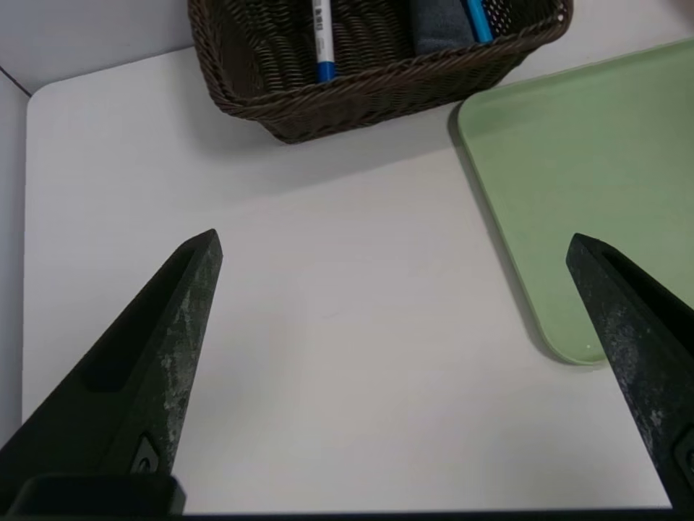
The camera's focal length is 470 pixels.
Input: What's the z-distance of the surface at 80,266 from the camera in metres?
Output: 0.435 metres.
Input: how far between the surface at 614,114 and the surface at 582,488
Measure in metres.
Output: 0.330 metres.
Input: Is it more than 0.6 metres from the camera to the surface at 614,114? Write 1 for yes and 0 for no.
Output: 0
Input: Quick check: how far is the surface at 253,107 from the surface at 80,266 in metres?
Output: 0.228 metres.
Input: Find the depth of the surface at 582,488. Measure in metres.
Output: 0.323 metres.
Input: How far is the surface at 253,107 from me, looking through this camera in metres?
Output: 0.354 metres.
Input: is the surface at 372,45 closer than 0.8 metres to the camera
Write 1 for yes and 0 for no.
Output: 1
